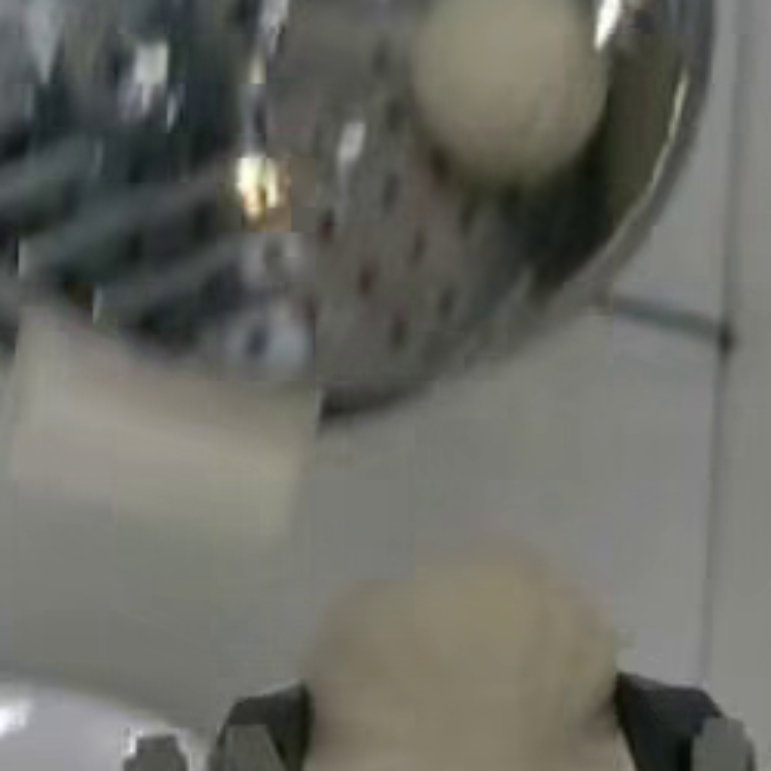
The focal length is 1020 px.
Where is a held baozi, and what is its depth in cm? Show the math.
Position in the image: (462, 670)
Edge pixels: (308, 682), (615, 676)
Size in the image = √((615 - 308)² + (682 - 676)²) = 307 px
True size ≈ 6.8 cm
Depth = focal length × true size / size in the image = 1020 × 6.8 / 307 = 22.6 cm
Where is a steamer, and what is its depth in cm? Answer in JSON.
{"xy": [202, 116], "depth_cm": 35.2}
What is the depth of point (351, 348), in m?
0.370
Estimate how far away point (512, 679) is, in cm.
21.9
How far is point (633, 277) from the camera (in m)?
0.593
